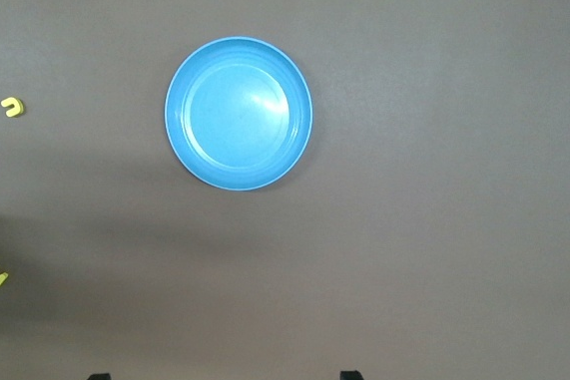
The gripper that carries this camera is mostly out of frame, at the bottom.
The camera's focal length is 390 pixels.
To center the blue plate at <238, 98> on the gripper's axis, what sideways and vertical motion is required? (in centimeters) You'd move 0.6cm to the left and 20.5cm up.
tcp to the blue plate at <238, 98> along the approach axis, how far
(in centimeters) I'd say 38.6cm.
